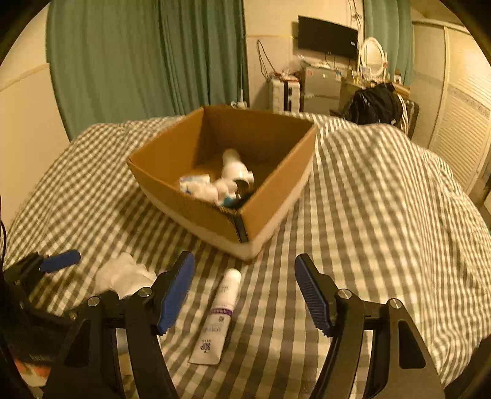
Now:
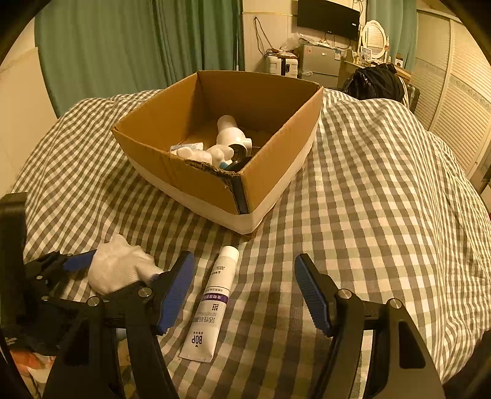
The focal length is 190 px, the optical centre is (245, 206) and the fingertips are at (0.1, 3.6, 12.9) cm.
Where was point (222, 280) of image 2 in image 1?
[226, 297]
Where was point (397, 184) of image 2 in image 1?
[384, 213]
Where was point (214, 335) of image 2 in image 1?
[221, 342]
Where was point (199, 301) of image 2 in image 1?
[206, 316]
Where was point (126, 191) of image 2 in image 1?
[138, 216]
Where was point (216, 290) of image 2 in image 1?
[221, 306]
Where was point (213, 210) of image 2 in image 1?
[218, 238]
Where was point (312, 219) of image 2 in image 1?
[305, 247]
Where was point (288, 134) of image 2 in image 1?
[283, 171]
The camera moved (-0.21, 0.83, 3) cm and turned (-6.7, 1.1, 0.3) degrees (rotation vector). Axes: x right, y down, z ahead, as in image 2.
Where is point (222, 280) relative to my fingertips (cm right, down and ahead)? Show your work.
Same point in image 1: (226, 297)
Lens distortion: small
Corrected for the turn = (226, 297) rotated by (6.7, -1.1, -0.3) degrees = (224, 271)
Parallax in y = 271 − 280 = -9 px, too small to triangulate
Depth by eye ≈ 15.4 cm
Right of the camera ≈ -2.0 cm
Down from the camera ≈ 6.4 cm
From the fingertips = (right, down, depth) − fingertips = (-2.0, 6.4, 15.4) − (0.1, 3.6, 12.9) = (-2.1, 2.8, 2.5) cm
Between the fingers? no
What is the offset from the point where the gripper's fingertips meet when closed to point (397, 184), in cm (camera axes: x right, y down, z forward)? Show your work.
Same point in image 1: (384, 213)
Lens distortion: too large to triangulate
Depth by eye ≈ 16.8 cm
Right of the camera ≈ 17.8 cm
Down from the camera ≈ -2.5 cm
From the fingertips = (right, down, depth) − fingertips = (17.8, -2.5, 16.8) − (0.1, 3.6, 12.9) = (17.7, -6.1, 3.9) cm
Between the fingers? no
